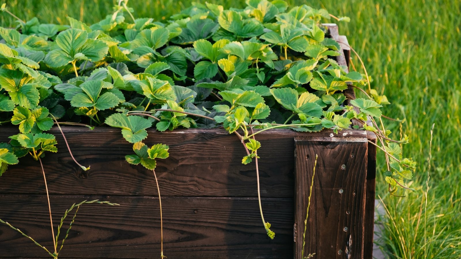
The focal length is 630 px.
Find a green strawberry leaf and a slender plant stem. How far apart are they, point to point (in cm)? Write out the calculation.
Green strawberry leaf: at (94, 97), depth ≈ 146.4 cm
Slender plant stem: at (259, 190), depth ≈ 146.3 cm
Gap across the image ≈ 43.9 cm
Depth gap = 146.4 − 146.3 = 0.1 cm
Straight-line distance = √(gap across the image² + depth gap²) = √(43.9² + 0.1²) = 43.9 cm
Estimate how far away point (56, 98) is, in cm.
156.9
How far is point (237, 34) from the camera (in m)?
1.913
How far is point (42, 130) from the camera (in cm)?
145.5
